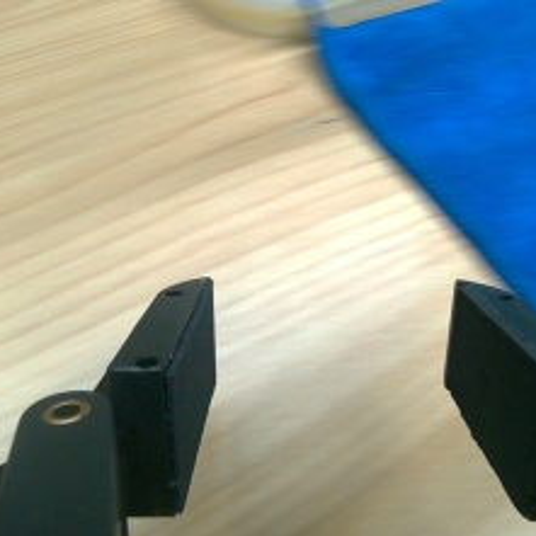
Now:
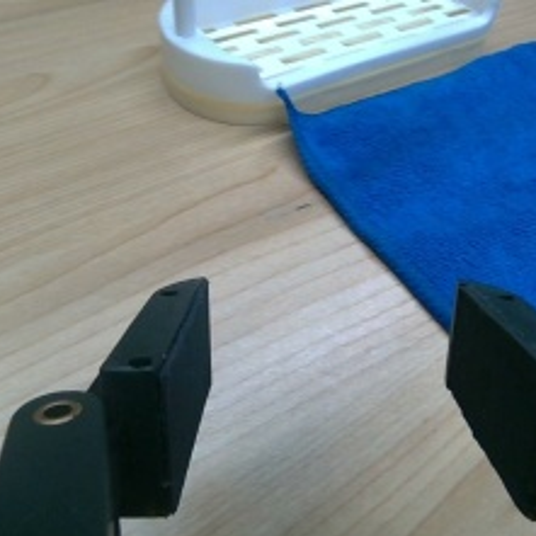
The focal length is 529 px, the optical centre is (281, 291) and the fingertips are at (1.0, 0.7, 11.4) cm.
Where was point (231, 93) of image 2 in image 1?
[253, 3]
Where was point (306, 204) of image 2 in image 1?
[328, 120]
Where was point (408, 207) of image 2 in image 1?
[439, 123]
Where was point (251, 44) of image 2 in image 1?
out of view
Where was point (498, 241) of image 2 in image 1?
[530, 160]
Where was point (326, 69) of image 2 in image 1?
out of view
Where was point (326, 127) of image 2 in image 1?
[354, 41]
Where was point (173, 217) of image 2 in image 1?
[196, 126]
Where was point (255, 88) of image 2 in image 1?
out of view
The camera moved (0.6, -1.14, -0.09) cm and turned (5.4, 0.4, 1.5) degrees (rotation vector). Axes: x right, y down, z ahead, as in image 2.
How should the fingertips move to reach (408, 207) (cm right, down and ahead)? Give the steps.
Match in image 1: (439, 123)
Lens distortion: small
Corrected for the turn = (439, 123) rotated by (-5.4, -0.4, -1.5) degrees = (427, 173)
Shift in y = 173 - 207 = -34 px
Pixels from centre = 173 - 291 = -118 px
Depth = (focal length × move down - pixels from centre × move ahead) / shift = (529 × (-1.14) - (-118) × (-0.09)) / (-34) = (-603.06 - 10.62) / (-34) = -613.68 / (-34) = 18.0 cm
Right of the camera = (x - centre x) × depth / focal length = (408 - 281) × 18.0 / 529 = 4.3 cm
Down from the camera = (y - centre y) × depth / focal length = (207 - 291) × 18.0 / 529 = -2.9 cm
From the fingertips = (right, down, depth) - fingertips = (4.3, -2.9, 18.0) - (1.0, 0.7, 11.4) = (3.3, -3.6, 6.6) cm
Between the fingers? no
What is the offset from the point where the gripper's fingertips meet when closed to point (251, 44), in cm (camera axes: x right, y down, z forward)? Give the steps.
Match in image 1: out of view, so can't triangulate
Depth ≈ 21.9 cm
Right of the camera = (x - centre x) × depth / focal length = (251 - 281) × 21.9 / 529 = -1.2 cm
Down from the camera = (y - centre y) × depth / focal length = (44 - 291) × 21.9 / 529 = -10.2 cm
From the fingertips = (right, down, depth) - fingertips = (-1.2, -10.2, 21.9) - (1.0, 0.7, 11.4) = (-2.2, -10.9, 10.5) cm
Between the fingers? no
